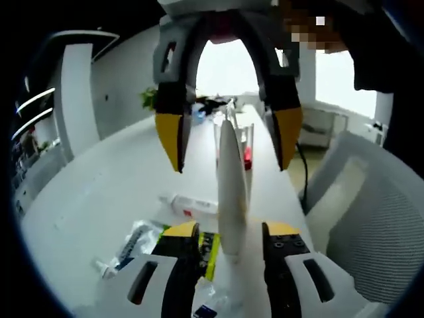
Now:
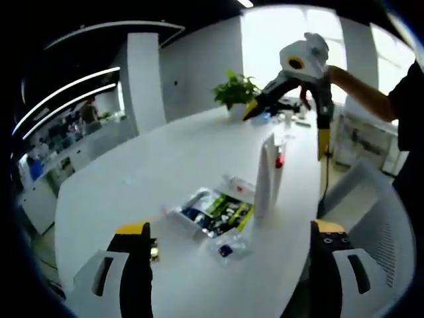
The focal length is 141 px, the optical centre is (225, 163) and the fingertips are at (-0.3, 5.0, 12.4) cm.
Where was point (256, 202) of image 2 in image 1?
[224, 225]
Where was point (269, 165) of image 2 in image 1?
[241, 161]
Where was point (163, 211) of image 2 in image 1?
[98, 270]
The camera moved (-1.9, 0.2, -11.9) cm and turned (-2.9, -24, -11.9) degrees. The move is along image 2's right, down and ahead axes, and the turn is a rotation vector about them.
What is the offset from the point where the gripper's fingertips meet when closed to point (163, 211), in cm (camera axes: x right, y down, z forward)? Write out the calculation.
In image 1: (98, 270)
Lens distortion: too large to triangulate
Depth ~ 31.6 cm
Right of the camera ~ -15.6 cm
Down from the camera ~ 12.2 cm
From the fingertips = (right, down, depth) - fingertips = (-15.6, 12.2, 31.6) - (-0.3, 5.0, 12.4) = (-15.3, 7.2, 19.2) cm
If I closed now, would that point be between the fingertips? no
